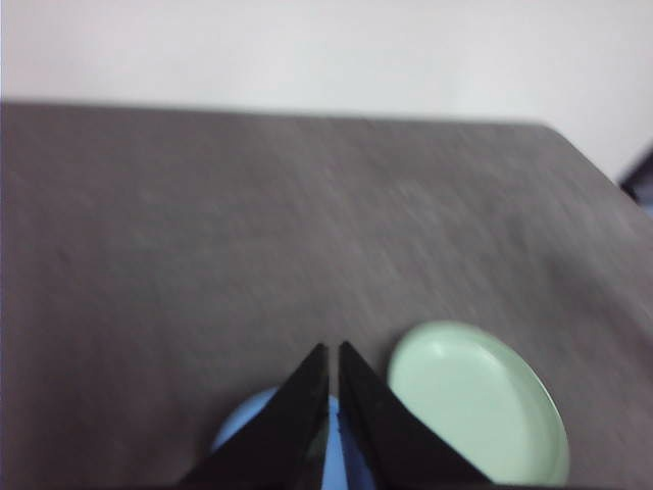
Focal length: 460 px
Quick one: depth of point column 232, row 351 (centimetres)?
Maybe 46.3 cm.

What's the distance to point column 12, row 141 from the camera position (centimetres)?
The depth is 56.0 cm.

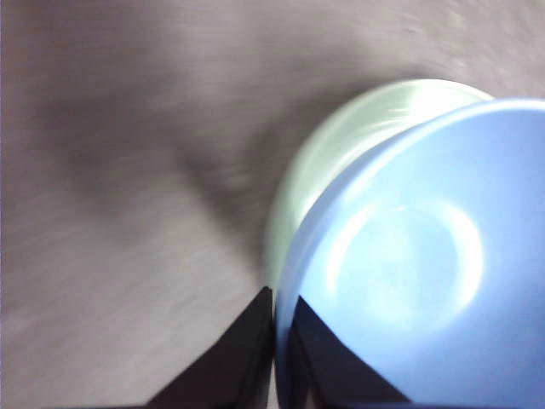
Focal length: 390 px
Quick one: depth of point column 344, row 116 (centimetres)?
Maybe 21.3 cm.

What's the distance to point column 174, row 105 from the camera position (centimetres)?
The depth is 20.6 cm.

